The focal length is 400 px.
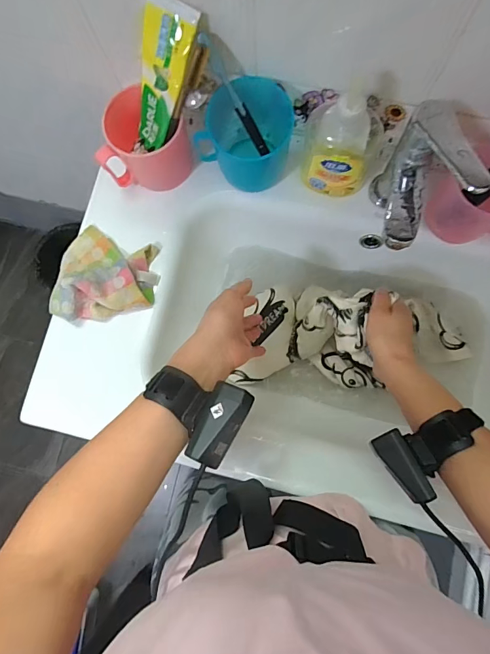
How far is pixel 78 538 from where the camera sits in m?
0.274

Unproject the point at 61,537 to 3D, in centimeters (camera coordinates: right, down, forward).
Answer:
(-12.5, 14.4, 27.1)

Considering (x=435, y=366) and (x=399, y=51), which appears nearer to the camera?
(x=399, y=51)

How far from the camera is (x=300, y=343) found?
1.814 ft

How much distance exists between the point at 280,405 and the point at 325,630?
390mm

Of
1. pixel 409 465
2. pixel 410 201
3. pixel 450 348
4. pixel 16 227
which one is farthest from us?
pixel 16 227

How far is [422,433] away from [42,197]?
1099mm

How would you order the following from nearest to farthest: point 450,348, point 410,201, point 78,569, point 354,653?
point 354,653 < point 78,569 < point 410,201 < point 450,348

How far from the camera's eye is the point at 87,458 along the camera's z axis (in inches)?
11.90

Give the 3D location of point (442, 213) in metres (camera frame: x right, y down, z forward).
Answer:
(0.247, -0.141, 0.495)

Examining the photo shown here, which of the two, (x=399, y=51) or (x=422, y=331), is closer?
(x=399, y=51)

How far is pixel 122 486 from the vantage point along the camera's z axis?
29.7 cm

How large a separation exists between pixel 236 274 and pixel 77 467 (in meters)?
0.381

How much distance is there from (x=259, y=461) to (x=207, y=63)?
0.461 meters

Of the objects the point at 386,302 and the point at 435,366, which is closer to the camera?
the point at 386,302

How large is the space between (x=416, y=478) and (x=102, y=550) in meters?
0.278

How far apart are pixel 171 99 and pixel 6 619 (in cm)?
49.7

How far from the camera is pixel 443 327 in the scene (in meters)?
0.597

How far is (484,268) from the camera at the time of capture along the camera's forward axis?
1.792 ft

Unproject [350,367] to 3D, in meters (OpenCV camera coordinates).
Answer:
(0.155, 0.059, 0.583)

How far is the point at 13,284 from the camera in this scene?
4.573 feet

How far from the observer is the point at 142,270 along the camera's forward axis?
0.529 m

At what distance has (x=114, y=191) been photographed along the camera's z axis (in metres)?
0.554
